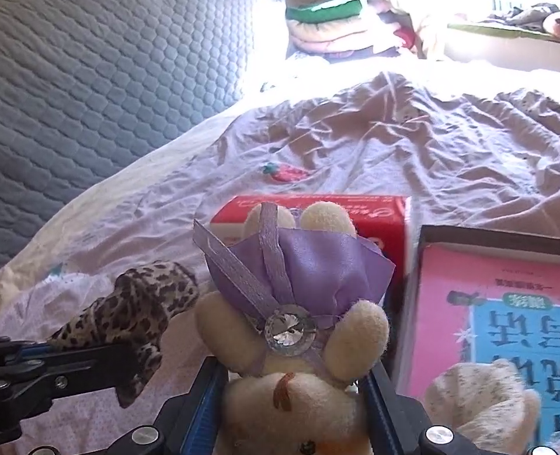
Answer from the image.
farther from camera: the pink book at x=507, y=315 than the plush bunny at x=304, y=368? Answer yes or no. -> yes
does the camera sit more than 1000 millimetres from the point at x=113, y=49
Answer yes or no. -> no
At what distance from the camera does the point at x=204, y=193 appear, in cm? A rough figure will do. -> 57 centimetres
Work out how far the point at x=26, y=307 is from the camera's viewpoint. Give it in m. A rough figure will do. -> 0.38 metres
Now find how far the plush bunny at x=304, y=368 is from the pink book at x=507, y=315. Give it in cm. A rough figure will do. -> 25 centimetres
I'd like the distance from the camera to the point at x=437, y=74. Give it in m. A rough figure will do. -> 1.20 metres
